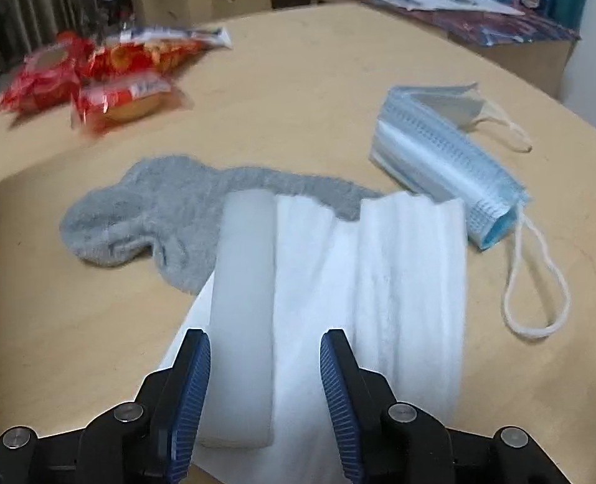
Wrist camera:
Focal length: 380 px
Could you estimate how far the spot at 418,411 is from the camera in m? A rough figure will do.
0.08 m.

Estimate the distance between the camera and the spot at 585,347. (in m) A rough figure will do.
0.13 m.

If I drew a straight line from the spot at 461,109 to the spot at 585,347, how long would it be in m? A rough figure will do.
0.16 m.

Checking: how far is the spot at 316,400 from my camera right now in m? A rough figure will do.
0.12 m.

Identify the one closer to the camera: the spot at 255,451 or the spot at 462,440.
The spot at 462,440.

Checking: how far is the spot at 461,109 from my camera right now in m? A rough figure will do.
0.22 m.

How far into the scene is the spot at 484,215, counting from the camera in m? A rough figure will do.
0.16 m.

